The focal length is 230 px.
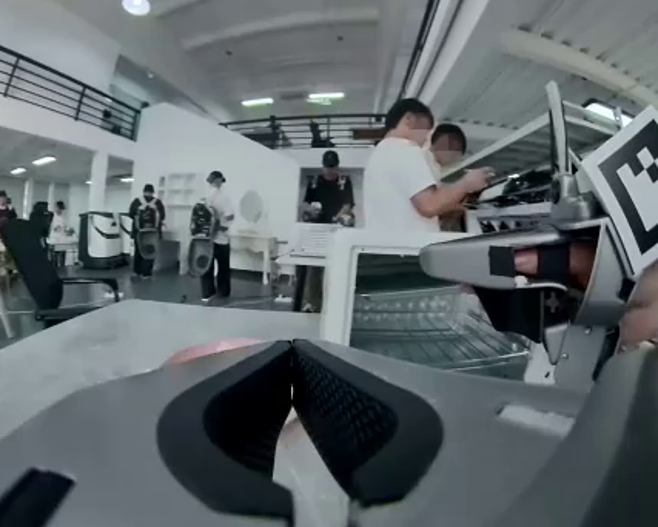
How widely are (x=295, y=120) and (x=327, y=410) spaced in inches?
235.89

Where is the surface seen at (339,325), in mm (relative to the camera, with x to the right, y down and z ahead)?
(14, 79, 296)

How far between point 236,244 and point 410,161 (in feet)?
10.874

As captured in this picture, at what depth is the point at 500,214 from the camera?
1.378 m

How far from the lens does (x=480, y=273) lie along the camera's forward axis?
0.144 m

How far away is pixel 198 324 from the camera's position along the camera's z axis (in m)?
0.578

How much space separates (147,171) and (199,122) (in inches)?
58.50

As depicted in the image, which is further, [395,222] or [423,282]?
[395,222]

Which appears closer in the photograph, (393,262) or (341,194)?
(393,262)

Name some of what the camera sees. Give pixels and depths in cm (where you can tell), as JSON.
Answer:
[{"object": "black chair", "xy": [42, 275]}, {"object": "white toaster oven", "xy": [376, 281], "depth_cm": 32.6}, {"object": "wire rack", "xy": [441, 325]}]

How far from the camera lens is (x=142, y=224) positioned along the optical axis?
8.517ft

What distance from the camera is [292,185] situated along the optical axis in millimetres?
3746

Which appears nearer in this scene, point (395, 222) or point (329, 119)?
point (395, 222)

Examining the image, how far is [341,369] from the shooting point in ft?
0.273

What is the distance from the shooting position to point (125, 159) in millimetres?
3358

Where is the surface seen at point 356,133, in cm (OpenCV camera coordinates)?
(72.4, -300.0, 490.5)

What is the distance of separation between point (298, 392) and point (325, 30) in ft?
19.771

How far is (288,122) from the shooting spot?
4.905 meters
